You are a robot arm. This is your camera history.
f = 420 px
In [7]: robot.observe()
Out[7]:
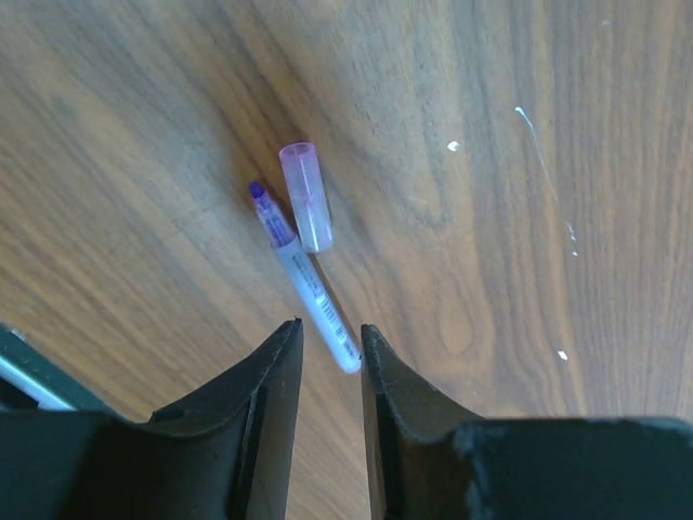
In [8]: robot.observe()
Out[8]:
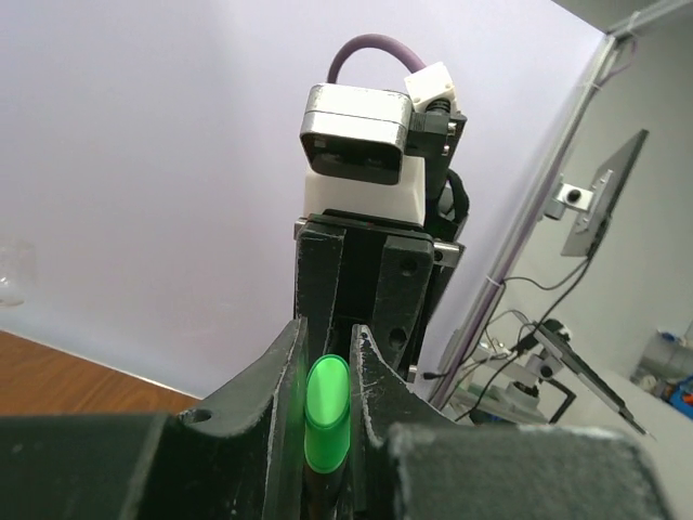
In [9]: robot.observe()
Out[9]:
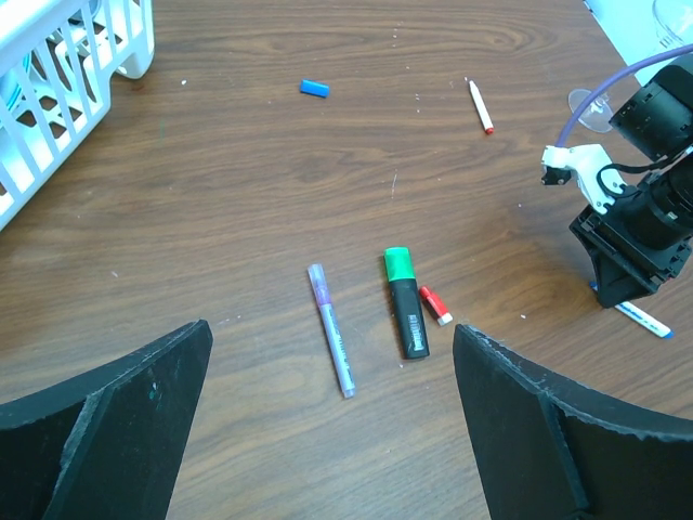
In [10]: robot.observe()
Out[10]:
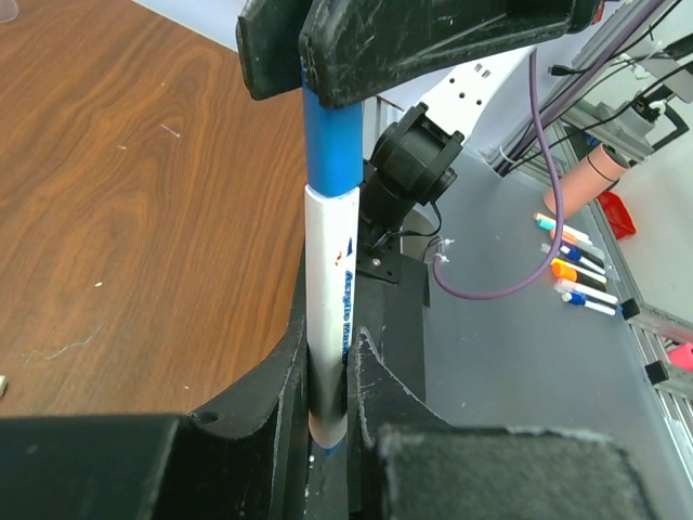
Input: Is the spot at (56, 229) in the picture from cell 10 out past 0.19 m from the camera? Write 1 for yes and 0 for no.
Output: 1
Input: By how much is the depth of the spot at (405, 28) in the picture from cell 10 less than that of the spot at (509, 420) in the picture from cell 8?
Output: 1.303 m.
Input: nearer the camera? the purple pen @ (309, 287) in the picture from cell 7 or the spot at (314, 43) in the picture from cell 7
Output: The spot at (314, 43) in the picture from cell 7.
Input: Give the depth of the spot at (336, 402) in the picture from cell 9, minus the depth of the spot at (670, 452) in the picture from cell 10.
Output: -0.197 m.
